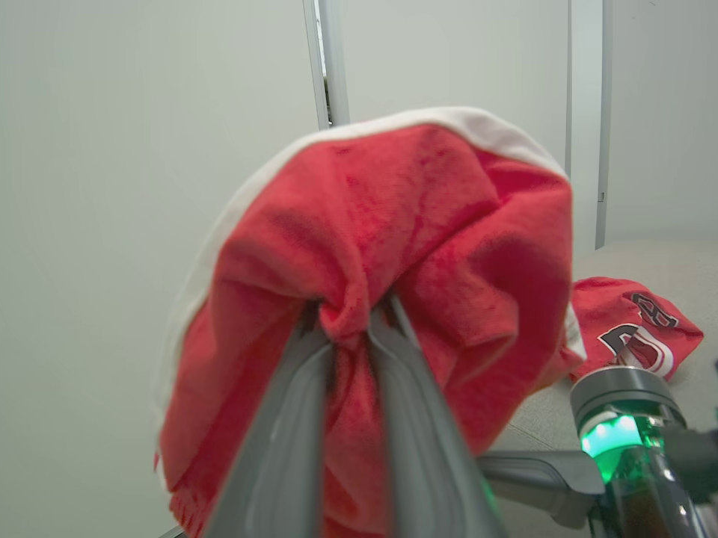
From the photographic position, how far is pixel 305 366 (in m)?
0.073

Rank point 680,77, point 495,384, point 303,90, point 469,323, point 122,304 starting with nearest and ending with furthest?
point 469,323 → point 495,384 → point 122,304 → point 303,90 → point 680,77

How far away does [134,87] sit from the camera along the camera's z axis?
519 mm

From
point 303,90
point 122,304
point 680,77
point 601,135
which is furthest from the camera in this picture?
point 601,135

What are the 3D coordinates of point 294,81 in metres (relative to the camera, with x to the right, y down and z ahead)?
(-0.121, -0.354, 0.673)

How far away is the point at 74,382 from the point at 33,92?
41.0 cm

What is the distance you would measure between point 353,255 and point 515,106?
1266mm

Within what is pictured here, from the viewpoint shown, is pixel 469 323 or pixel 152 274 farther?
pixel 152 274

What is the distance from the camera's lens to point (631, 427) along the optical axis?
0.139 meters

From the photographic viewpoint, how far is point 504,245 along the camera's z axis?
3.46 inches

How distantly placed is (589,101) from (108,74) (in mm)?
1504

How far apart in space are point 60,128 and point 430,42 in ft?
2.558

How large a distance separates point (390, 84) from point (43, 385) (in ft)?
2.754

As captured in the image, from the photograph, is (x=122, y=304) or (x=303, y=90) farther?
(x=303, y=90)

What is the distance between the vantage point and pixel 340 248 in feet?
0.255

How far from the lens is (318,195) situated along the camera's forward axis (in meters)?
0.080

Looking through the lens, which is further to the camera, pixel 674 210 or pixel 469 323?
pixel 674 210

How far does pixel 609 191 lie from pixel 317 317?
1623mm

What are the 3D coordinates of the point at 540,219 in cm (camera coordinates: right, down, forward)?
(4.6, -1.3, 9.2)

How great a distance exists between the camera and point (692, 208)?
1.143 metres

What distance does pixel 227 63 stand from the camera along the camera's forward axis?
1.943ft

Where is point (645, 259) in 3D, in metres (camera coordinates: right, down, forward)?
(0.692, -0.022, 0.857)

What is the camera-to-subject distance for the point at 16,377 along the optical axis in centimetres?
49.1
